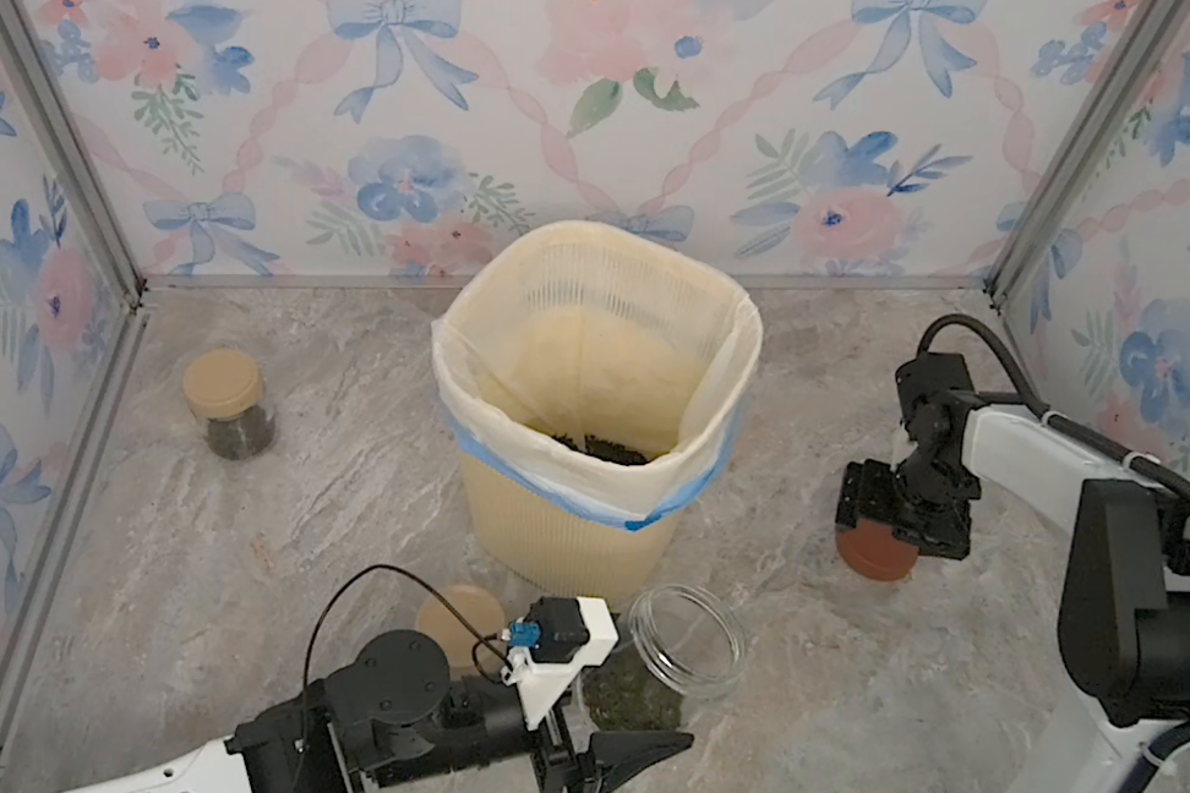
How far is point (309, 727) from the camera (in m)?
0.580
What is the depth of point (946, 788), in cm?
83.7
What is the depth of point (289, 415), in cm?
109.9
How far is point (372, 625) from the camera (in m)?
0.931
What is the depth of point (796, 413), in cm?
110.2
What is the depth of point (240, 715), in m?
0.875
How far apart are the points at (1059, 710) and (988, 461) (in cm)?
19.0
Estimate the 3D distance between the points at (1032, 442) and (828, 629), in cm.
35.3
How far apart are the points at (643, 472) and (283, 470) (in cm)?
51.0
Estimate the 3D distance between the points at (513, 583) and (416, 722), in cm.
45.3
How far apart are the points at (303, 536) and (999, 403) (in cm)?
68.8
